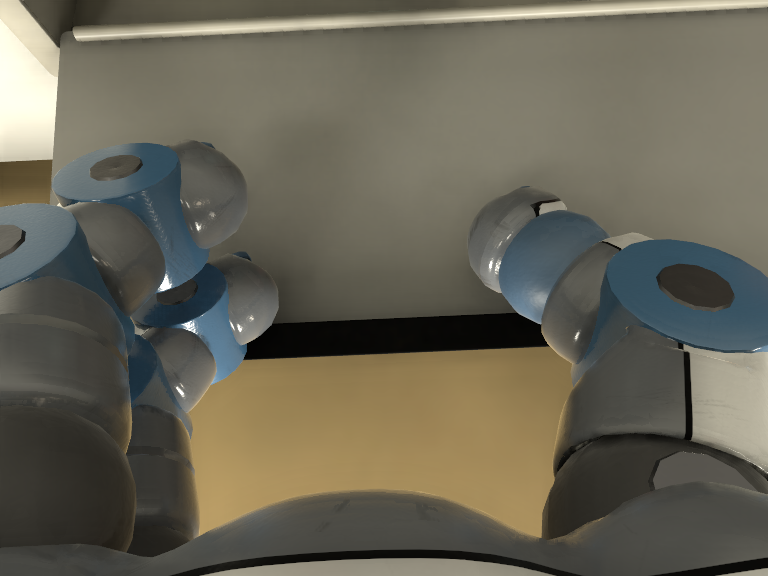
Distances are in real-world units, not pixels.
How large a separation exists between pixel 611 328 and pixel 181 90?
5.23 inches

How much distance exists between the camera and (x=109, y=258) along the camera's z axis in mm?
76

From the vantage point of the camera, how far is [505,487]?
0.565 feet

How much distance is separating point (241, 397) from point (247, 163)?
0.299 ft

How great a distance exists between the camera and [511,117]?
140 millimetres

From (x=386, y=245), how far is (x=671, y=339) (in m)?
0.079

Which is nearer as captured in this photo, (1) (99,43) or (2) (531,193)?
(2) (531,193)

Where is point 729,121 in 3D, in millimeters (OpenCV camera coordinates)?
(99, -48, 139)

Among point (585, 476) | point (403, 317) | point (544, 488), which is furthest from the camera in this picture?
point (544, 488)

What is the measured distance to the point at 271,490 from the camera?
174 mm

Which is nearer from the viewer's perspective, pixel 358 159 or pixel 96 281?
pixel 96 281

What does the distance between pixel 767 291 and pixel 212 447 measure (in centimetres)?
17.1

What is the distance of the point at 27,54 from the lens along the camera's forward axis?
0.150 m

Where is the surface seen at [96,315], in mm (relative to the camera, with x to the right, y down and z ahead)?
(-39, 4, 66)

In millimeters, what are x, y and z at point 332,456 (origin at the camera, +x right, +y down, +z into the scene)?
(-19, 62, 177)

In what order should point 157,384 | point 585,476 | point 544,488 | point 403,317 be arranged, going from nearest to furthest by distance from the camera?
point 585,476
point 157,384
point 403,317
point 544,488

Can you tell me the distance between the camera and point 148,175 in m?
0.084

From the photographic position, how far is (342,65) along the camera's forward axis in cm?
14.3

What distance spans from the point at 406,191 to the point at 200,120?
64mm

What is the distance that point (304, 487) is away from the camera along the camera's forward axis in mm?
174

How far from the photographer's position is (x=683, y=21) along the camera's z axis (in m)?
0.144

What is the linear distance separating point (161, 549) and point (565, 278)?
0.253ft
